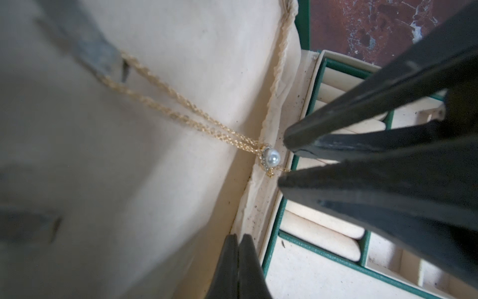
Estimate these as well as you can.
how much further forward from the fingertips to the jewelry box seen at (303,25)
[cm] 10.3
For the fingertips to meet the pearl pendant seen at (270,156), what sideways, vertical and forward/back shift is required? [cm] Use signs: + is right and up and forward. 2.0, 3.8, 2.7
Measure the gap from the fingertips to the hook seen at (103,56). [cm] 9.6
Compute the x-y correction (tool frame, no approach) needed to point the gripper at the jewelry box seen at (303,25). [cm] Positive means right and up. 5.3, 11.0
